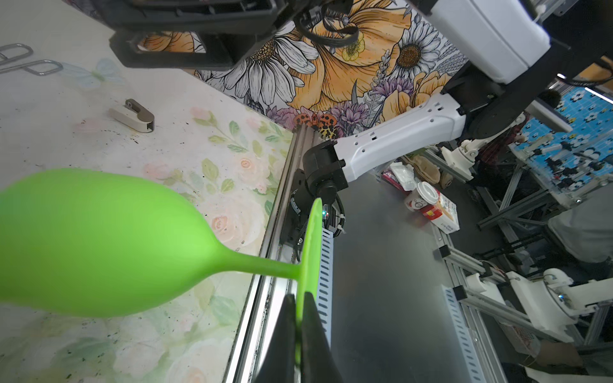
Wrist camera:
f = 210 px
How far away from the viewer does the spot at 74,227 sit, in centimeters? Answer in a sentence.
Measured from the camera, the spot at 74,227 is 8.4 centimeters away.
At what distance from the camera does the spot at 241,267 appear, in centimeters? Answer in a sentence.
The spot at 241,267 appears at a camera distance of 10.2 centimeters.
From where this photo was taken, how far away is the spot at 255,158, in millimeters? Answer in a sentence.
From where the picture was taken, the spot at 255,158 is about 504 millimeters away.
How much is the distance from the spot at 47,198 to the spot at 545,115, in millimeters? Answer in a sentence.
A straight line from the spot at 47,198 to the spot at 545,115 would be 1004 millimeters long.
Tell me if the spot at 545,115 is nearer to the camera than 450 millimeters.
No
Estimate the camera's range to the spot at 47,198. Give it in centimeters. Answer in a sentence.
The camera sees the spot at 47,198 at a depth of 8.7 centimeters.
